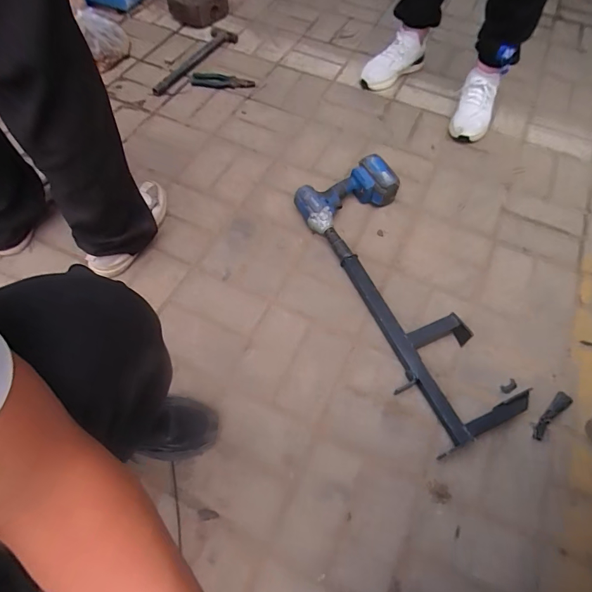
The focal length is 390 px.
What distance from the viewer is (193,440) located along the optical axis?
643 mm

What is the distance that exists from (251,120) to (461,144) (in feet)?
1.962

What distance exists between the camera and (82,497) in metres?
0.254

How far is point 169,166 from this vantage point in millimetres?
1031

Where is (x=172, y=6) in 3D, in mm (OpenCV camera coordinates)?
(-422, -990, 1338)

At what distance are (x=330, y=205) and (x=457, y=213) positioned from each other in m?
0.328

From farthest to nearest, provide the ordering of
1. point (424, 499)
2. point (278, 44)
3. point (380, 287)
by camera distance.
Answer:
point (278, 44), point (380, 287), point (424, 499)

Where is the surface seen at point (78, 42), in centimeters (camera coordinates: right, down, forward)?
(-32.5, -37.8, 58.2)

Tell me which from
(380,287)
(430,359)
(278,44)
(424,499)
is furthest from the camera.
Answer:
(278,44)

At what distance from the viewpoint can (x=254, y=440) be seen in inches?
27.41

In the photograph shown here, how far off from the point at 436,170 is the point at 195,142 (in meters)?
0.655

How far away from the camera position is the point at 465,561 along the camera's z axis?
60.8 cm

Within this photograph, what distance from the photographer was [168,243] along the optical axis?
89.7cm

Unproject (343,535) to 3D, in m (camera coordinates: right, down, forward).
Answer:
(0.075, 0.385, 0.622)

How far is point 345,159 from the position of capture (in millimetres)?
1089

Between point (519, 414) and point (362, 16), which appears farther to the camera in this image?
point (362, 16)

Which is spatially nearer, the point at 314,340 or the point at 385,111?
the point at 314,340

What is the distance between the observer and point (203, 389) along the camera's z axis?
2.406 ft

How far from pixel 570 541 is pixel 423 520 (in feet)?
0.778

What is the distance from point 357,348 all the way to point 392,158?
57.5 centimetres

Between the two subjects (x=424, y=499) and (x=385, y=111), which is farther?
(x=385, y=111)

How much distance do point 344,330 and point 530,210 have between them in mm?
608

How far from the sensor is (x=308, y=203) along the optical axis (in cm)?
91.3
